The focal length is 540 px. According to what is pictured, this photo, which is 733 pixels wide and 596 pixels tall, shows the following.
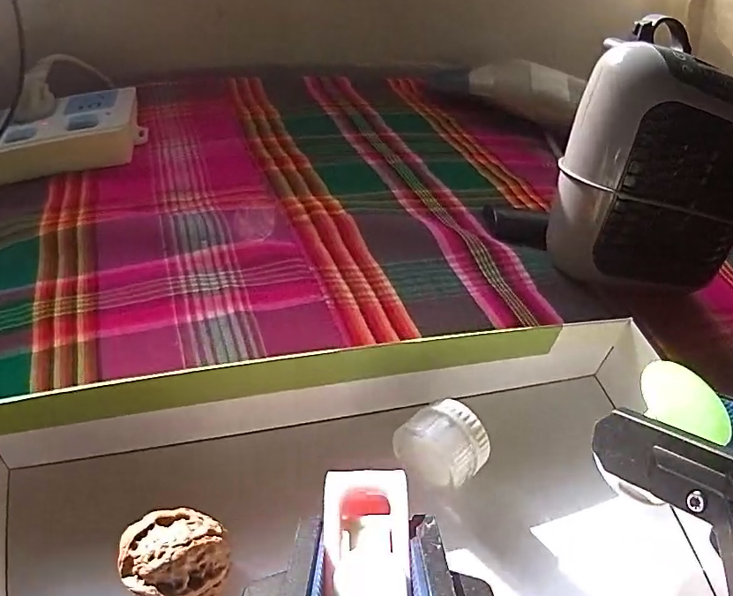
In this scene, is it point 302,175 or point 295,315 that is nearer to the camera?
point 295,315

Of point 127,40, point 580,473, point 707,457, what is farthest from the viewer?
point 127,40

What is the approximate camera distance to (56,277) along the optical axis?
221 mm

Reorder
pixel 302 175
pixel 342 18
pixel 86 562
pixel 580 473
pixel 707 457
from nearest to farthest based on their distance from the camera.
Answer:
1. pixel 707 457
2. pixel 86 562
3. pixel 580 473
4. pixel 302 175
5. pixel 342 18

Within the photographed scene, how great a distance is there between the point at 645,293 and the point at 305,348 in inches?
7.83

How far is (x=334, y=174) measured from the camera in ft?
1.055

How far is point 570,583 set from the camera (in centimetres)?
15.1

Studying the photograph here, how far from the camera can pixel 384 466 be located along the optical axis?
0.175 meters

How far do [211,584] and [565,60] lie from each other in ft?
1.953

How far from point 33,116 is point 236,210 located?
0.544 ft

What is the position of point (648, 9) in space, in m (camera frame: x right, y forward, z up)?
(0.325, 0.516, 0.357)

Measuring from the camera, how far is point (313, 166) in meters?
0.325

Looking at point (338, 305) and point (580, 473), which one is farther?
point (338, 305)

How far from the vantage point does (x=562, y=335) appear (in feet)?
0.637

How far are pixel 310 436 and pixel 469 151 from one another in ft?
0.885

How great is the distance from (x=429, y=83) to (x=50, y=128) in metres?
0.319

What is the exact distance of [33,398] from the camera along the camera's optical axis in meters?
0.134

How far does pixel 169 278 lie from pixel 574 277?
0.199m

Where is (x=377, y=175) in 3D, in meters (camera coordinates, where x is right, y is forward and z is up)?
(0.006, 0.328, 0.076)

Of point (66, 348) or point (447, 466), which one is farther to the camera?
point (66, 348)

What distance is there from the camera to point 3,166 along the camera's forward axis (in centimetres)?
26.9

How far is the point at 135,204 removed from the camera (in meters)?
0.270

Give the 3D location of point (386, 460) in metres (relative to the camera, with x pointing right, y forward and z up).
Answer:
(0.007, 0.176, -0.054)
